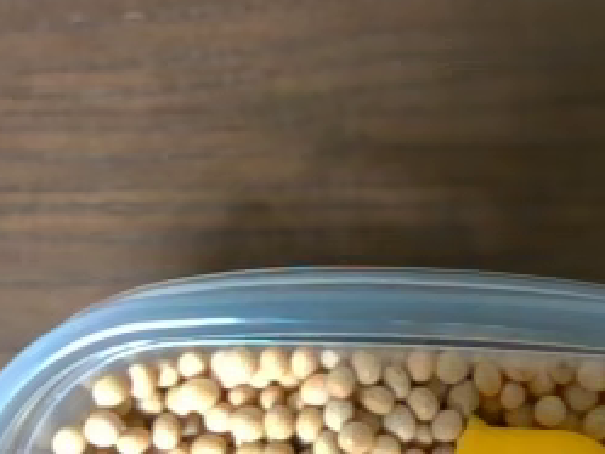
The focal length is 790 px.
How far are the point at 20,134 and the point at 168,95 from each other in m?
0.040

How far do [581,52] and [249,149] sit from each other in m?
0.090

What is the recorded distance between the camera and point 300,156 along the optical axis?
209 mm

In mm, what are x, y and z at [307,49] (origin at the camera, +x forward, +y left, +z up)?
(212, -2, 46)

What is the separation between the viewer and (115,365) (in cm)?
14.3

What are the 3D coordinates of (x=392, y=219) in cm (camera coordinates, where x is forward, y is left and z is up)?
(20.4, -2.4, 0.2)

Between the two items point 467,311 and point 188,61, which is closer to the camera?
point 467,311

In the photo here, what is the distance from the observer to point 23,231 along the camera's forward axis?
0.705ft

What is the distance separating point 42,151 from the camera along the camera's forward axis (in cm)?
21.7

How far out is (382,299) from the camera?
129mm

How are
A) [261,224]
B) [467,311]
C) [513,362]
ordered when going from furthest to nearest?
1. [261,224]
2. [513,362]
3. [467,311]

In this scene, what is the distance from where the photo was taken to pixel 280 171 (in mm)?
209

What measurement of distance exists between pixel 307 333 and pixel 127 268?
0.292ft

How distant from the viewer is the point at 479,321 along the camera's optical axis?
5.05 inches

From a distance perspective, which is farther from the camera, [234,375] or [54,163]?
[54,163]

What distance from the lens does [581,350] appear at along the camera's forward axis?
0.434 ft

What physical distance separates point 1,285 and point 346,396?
0.358 ft

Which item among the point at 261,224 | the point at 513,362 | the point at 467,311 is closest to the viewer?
the point at 467,311

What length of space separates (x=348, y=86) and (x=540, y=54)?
0.167 feet

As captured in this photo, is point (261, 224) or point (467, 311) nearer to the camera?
point (467, 311)

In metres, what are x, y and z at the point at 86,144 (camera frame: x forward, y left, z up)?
(0.216, 0.055, 0.021)

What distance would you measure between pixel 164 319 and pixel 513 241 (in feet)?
0.337

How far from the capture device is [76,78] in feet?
0.715
